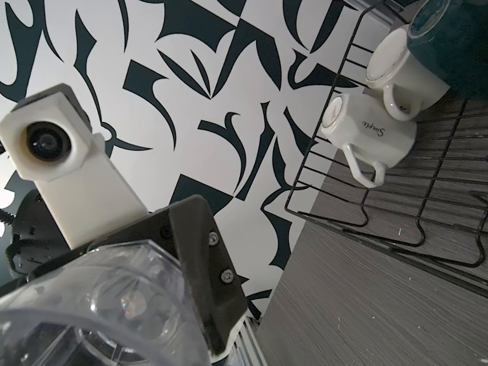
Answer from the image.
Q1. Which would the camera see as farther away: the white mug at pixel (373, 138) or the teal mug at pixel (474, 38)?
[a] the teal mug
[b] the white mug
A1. [b]

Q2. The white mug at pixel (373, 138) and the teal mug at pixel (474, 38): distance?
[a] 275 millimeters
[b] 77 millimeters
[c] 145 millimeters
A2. [c]

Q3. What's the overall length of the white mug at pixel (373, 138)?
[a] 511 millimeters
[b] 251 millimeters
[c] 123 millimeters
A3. [c]

